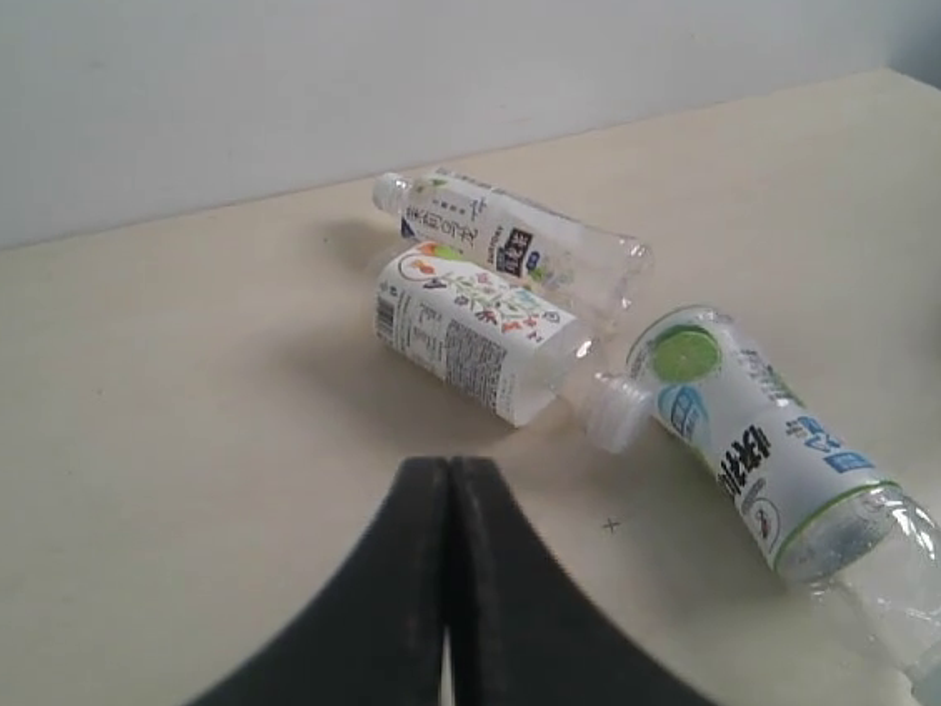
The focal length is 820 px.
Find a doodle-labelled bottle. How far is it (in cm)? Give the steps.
Pixel: (475, 333)
Endpoints: (379, 281), (643, 423)
Apparent span = √((643 − 379)² + (423 − 281)²) = 300 px
True span ≈ 17.0 cm
Depth = focal length × true span / apparent span = 820 × 17.0 / 300 = 46.5 cm
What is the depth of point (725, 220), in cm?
67.0
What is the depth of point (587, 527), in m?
0.42
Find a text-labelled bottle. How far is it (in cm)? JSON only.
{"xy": [510, 242], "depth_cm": 53.5}
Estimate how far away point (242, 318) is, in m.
0.54
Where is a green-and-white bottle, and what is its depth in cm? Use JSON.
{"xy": [775, 468], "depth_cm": 38.1}
